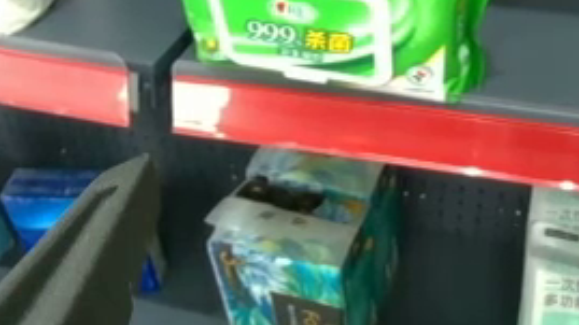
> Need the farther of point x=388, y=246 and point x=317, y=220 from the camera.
Point x=388, y=246.
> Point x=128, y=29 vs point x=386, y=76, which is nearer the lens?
Point x=386, y=76.
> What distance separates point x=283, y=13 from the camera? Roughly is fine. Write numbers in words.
Four hundred twenty-four millimetres.
